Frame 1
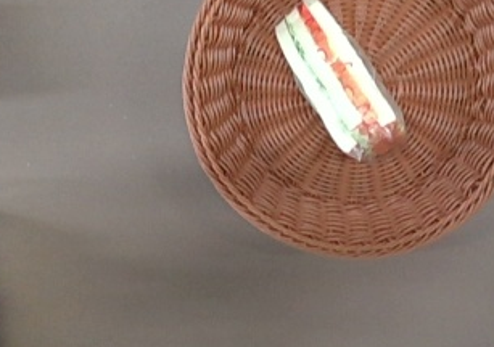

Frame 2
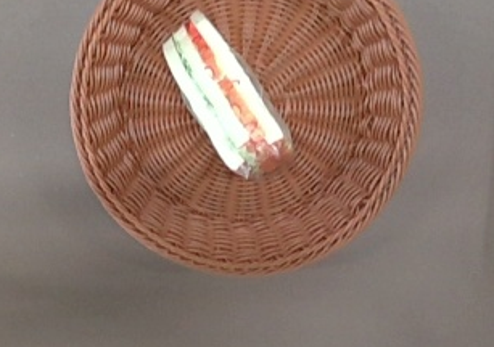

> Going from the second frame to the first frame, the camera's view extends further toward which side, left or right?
Left
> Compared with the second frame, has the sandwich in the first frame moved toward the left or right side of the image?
Right
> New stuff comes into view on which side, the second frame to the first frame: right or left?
Left
